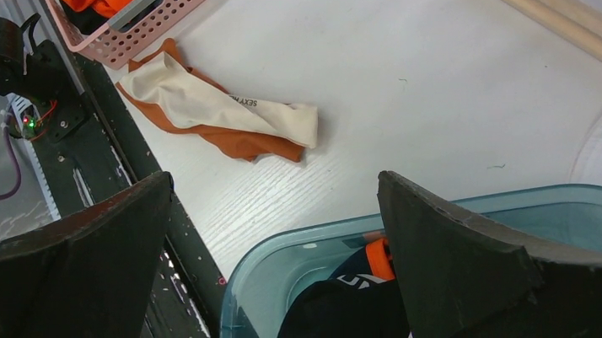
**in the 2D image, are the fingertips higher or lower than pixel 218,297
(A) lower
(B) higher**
B

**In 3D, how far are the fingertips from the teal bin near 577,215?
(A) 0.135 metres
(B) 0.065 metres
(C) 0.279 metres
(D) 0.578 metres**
C

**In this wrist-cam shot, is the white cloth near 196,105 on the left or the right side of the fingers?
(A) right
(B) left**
B

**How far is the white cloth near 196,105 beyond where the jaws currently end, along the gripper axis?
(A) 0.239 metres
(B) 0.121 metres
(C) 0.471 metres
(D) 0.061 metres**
A

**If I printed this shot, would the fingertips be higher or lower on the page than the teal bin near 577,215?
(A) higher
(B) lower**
A

